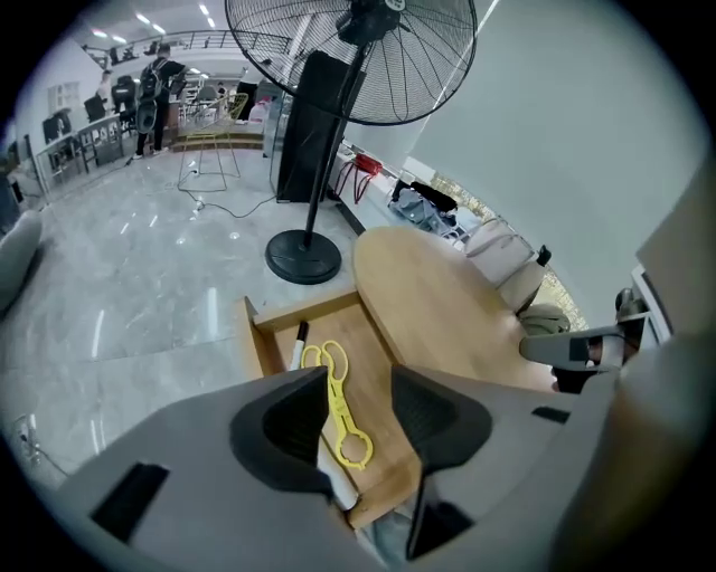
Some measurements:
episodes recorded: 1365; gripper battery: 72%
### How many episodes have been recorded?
1365 episodes have been recorded.

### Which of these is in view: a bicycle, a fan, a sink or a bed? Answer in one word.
Fan

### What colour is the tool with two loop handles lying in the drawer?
The tool with two loop handles is yellow.

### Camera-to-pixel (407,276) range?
33.6cm

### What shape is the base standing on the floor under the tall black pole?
The base under the pole is round.

